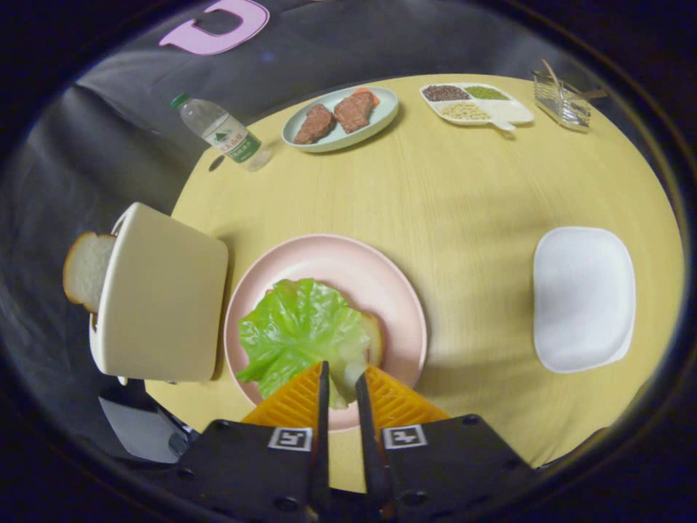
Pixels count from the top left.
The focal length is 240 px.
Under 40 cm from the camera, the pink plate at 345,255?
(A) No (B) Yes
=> (B)
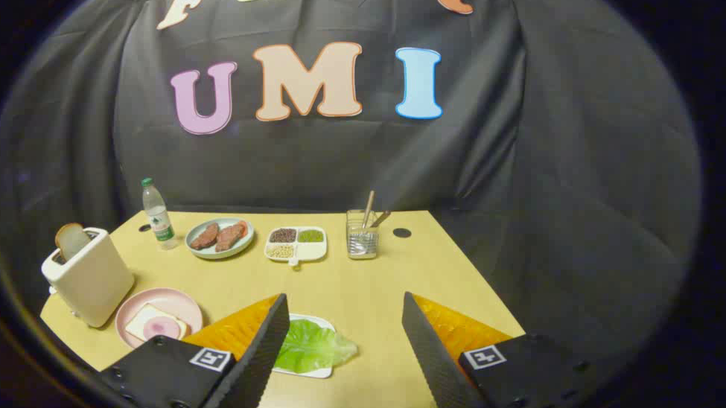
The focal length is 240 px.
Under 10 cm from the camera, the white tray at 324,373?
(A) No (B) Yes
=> (A)
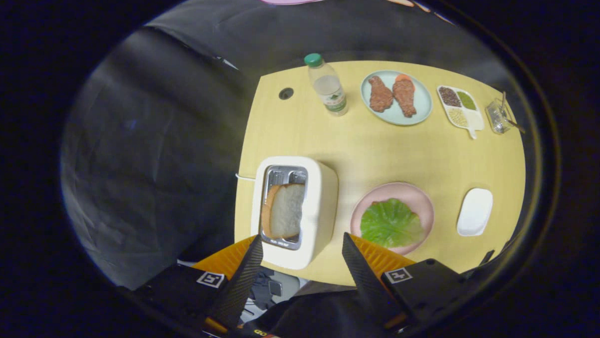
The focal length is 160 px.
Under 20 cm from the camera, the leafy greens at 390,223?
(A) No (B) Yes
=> (A)
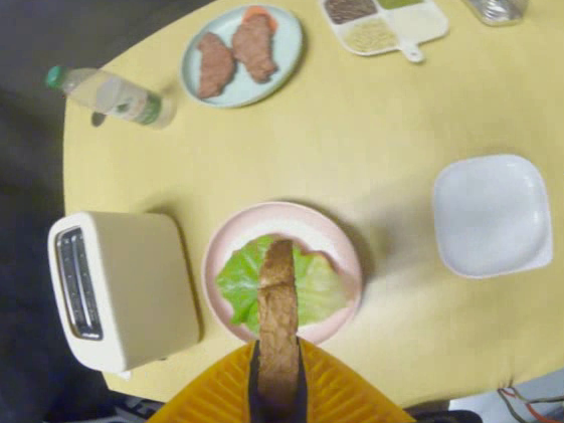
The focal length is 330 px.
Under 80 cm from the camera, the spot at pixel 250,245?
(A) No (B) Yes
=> (B)
